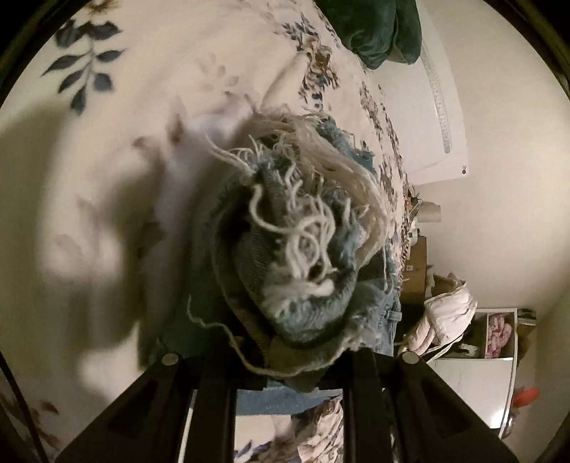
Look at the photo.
Find the distance between point (155,271) and the camera. (Unit: centimeters) Answer in JSON. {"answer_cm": 11.6}
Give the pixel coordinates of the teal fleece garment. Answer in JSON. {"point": null}
Does point (235,188) or point (270,61) sit farther from the camera? Answer in JSON. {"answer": "point (270,61)"}
Point (435,295) from the floral bedspread near (106,177), distance in centimeters? Answer in JSON. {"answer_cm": 204.5}
